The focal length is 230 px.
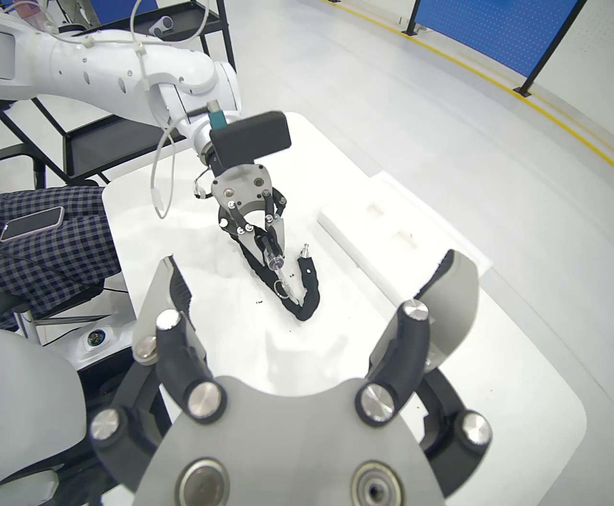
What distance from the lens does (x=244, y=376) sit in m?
0.378

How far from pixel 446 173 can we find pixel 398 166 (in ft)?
1.106

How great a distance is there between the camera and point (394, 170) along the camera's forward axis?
151.8cm

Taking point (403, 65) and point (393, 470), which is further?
point (403, 65)

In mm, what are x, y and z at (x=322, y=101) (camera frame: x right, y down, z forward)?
(201, -1242, 1917)

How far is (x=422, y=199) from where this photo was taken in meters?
1.394

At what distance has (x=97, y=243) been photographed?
0.550m

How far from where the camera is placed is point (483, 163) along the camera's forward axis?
156.9 centimetres

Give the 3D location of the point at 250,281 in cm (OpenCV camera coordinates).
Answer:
(-9.8, 7.3, 45.0)

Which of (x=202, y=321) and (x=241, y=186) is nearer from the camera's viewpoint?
(x=241, y=186)

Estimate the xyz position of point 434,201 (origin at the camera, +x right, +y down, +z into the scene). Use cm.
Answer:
(84.5, -26.9, 138.5)

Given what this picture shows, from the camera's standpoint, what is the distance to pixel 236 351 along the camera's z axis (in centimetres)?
39.4

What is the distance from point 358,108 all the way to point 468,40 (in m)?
1.877

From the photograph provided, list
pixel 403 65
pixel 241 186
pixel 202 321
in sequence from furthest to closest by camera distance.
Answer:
pixel 403 65 → pixel 202 321 → pixel 241 186

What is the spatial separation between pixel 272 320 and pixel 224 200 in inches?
9.60

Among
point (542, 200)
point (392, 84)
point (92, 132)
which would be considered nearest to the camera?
point (92, 132)

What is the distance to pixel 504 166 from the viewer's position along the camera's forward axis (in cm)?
156.4

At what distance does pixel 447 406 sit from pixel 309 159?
24.19 inches

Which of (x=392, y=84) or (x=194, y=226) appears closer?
(x=194, y=226)

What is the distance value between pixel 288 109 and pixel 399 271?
1.847 m

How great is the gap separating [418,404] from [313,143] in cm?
64.4

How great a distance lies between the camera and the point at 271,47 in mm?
2453

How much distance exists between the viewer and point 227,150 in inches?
7.46
